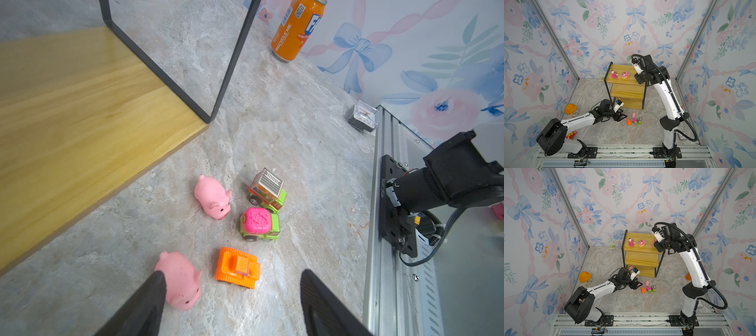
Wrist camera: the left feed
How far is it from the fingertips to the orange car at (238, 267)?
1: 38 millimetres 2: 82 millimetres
2
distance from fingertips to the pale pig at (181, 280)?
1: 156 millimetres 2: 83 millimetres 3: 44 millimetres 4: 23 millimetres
2
